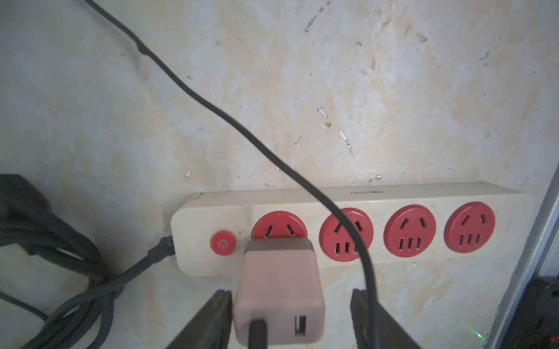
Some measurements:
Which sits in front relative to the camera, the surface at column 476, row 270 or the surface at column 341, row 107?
the surface at column 341, row 107
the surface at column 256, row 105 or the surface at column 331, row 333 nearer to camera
the surface at column 256, row 105
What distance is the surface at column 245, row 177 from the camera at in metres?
0.140 metres
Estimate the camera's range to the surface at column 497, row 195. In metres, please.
0.135 metres
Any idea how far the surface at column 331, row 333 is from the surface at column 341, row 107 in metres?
0.190 metres
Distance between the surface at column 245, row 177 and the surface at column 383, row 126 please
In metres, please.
0.105 metres
